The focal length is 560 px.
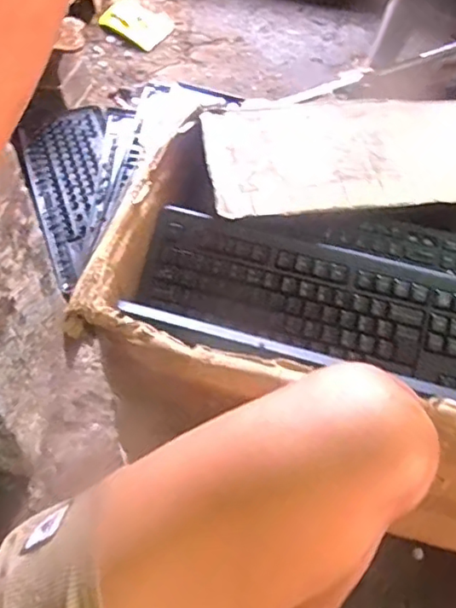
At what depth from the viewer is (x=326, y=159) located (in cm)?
61.7

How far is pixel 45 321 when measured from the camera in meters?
0.76

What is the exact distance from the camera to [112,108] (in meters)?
1.14

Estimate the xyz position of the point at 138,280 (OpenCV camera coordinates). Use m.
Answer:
(-0.093, -0.031, 0.603)

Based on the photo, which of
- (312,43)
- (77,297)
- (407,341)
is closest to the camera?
(77,297)

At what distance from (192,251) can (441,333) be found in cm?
26.8

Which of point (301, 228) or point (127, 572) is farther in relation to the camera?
point (301, 228)

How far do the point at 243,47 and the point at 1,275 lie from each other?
3.180 ft

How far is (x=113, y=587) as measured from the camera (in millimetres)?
414

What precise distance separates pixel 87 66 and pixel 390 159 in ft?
2.80

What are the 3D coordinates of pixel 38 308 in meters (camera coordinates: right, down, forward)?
(-0.236, -0.004, 0.734)

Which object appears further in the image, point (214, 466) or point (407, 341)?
point (407, 341)

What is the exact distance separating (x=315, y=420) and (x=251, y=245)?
24.6cm

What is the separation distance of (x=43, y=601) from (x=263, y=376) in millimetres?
213

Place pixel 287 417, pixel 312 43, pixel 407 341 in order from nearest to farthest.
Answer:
pixel 287 417 < pixel 407 341 < pixel 312 43

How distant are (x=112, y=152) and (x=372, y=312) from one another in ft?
2.22

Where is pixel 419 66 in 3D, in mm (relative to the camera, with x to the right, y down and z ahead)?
(397, -491, 1070)

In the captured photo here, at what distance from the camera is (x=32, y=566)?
43.7 cm

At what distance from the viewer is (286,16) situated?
1.36 meters

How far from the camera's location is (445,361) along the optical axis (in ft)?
1.89

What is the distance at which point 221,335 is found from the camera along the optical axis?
1.792 feet

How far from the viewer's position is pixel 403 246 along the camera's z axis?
64.3cm
